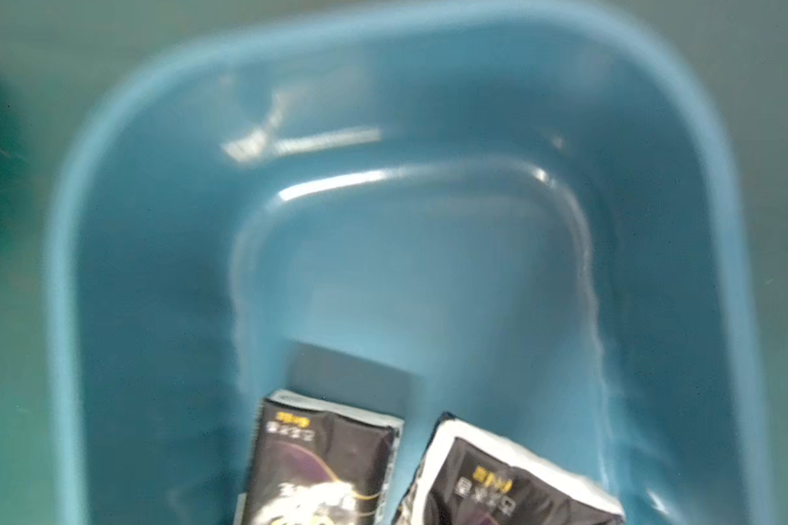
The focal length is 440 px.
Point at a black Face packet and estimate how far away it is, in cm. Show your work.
Pixel: (325, 446)
Edges: (246, 490), (376, 521)
Size in pixels = √((376 − 246)² + (521 − 490)²) = 134 px
True size ≈ 4.4 cm
Depth = focal length × true size ÷ size in pixels = 440 × 4.4 ÷ 134 = 14.4 cm
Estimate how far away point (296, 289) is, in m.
0.171
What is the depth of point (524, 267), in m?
0.162
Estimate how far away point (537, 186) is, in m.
0.161
